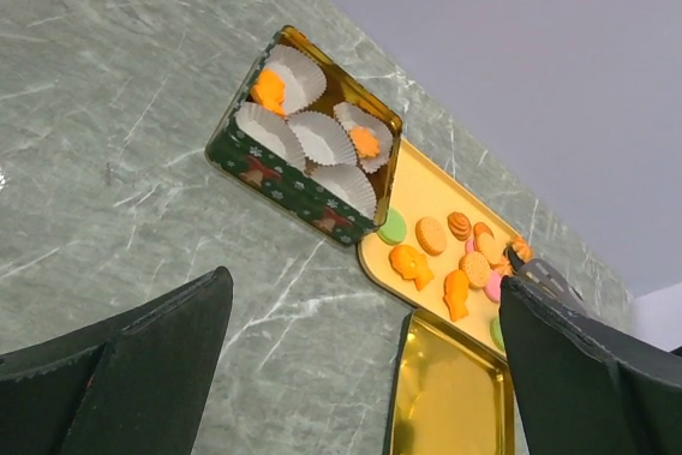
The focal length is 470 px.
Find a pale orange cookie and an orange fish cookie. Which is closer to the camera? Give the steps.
Pale orange cookie: at (430, 234), depth ≈ 56.9 cm
Orange fish cookie: at (406, 261), depth ≈ 51.1 cm
Depths: 51.1 < 56.9
Answer: orange fish cookie
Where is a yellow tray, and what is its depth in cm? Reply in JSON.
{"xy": [425, 190], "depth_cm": 61.8}
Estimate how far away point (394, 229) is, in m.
0.53
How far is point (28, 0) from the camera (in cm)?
35.7
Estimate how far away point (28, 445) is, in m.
0.07
